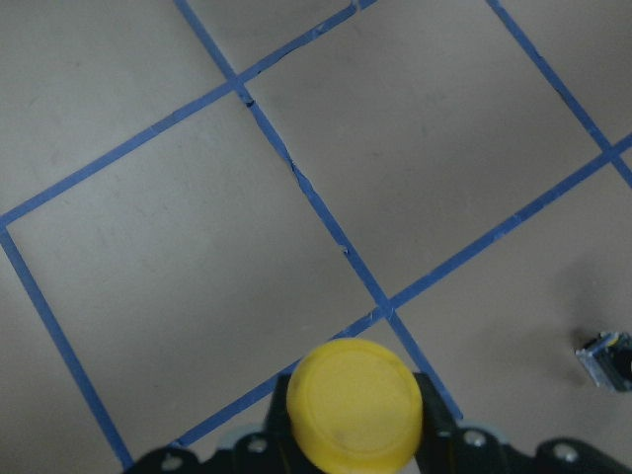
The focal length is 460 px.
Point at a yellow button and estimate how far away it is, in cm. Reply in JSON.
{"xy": [354, 395], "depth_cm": 13.4}
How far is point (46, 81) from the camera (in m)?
0.413
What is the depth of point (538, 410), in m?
0.368
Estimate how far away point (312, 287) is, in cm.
38.4
